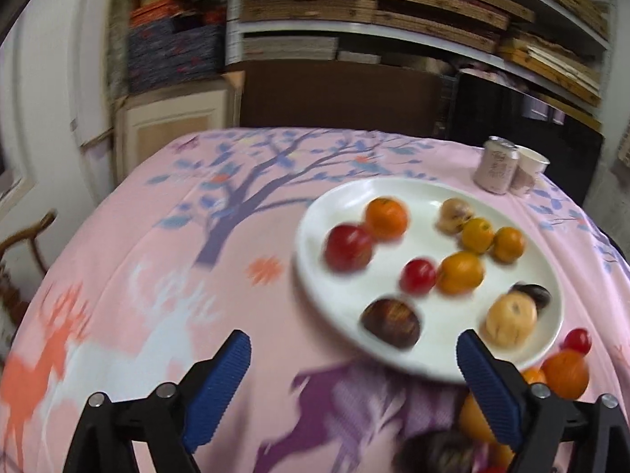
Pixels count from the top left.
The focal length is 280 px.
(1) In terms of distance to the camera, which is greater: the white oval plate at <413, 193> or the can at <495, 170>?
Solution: the can
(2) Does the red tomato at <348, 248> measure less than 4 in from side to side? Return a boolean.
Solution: true
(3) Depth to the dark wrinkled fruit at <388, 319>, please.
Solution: 0.174 m
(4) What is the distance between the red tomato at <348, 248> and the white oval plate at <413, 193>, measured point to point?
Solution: 0.154 m
